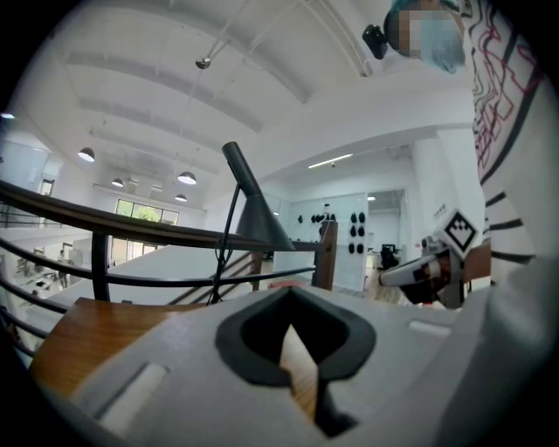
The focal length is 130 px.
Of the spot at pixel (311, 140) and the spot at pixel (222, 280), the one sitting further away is the spot at pixel (311, 140).
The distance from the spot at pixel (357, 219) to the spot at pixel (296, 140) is 8.5 ft.
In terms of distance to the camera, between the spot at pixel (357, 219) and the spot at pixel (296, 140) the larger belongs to the spot at pixel (357, 219).
